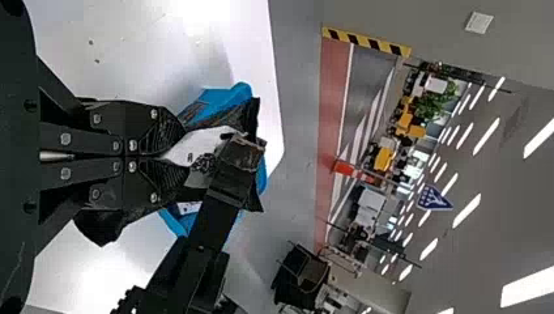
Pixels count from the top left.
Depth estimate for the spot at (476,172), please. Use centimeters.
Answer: Approximately 533.4 cm.
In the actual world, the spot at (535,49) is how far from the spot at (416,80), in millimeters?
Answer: It's about 7705 mm.
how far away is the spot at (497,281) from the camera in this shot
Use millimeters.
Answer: I'd say 3530 mm.
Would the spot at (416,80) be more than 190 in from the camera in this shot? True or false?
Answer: True
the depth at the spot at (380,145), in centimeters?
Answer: Roughly 804.3 cm.
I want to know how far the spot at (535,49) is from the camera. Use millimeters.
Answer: Roughly 1804 mm from the viewpoint.
